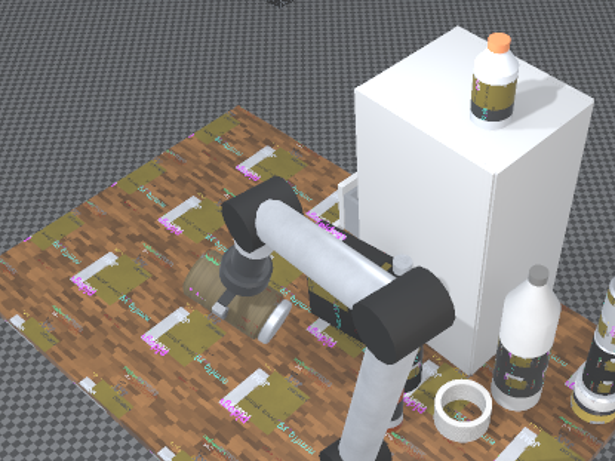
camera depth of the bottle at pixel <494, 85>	1.22 meters
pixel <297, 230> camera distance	1.04 meters
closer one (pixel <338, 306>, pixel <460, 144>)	Pixel <460, 144>
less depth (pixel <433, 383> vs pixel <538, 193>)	Pixel <538, 193>
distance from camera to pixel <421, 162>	1.32 meters
